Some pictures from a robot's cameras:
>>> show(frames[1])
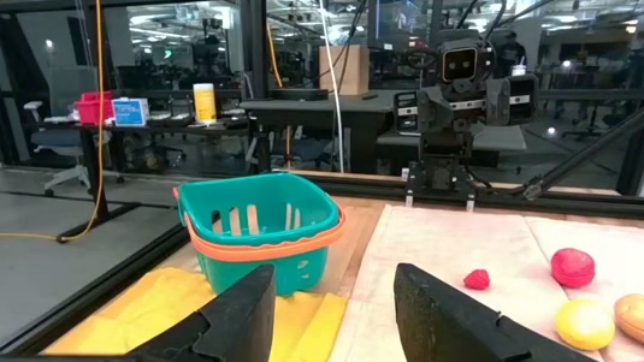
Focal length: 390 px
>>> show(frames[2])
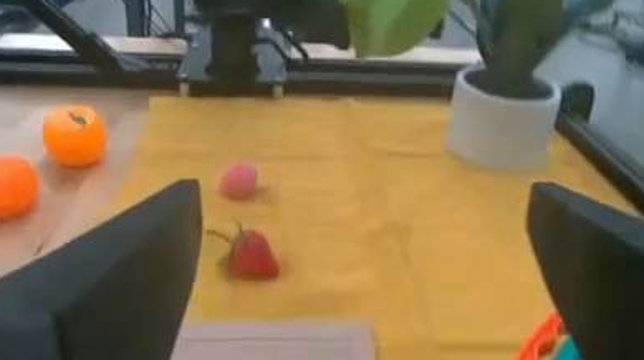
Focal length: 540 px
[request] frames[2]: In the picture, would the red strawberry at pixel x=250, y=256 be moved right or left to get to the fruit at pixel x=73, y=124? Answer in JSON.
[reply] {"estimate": "left"}
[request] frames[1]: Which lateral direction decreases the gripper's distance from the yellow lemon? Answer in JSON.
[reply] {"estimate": "right"}
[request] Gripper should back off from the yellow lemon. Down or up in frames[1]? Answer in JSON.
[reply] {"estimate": "up"}
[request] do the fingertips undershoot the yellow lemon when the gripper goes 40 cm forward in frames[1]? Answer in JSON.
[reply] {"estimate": false}
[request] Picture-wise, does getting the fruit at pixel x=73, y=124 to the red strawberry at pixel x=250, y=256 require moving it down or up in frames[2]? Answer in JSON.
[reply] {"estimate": "down"}
